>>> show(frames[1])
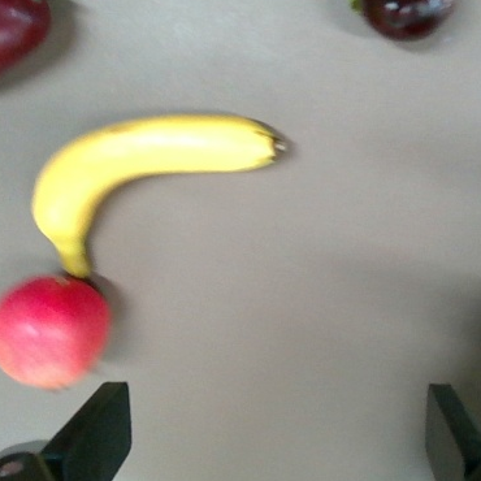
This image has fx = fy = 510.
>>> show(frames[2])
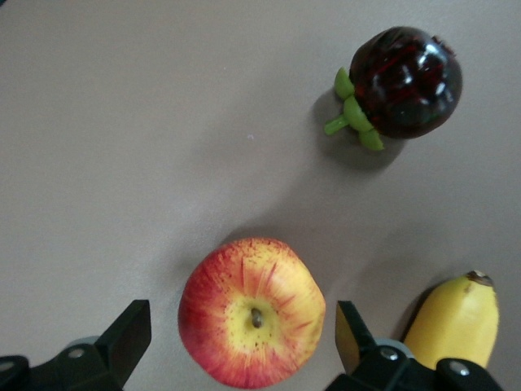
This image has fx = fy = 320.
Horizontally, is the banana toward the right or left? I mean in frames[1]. left
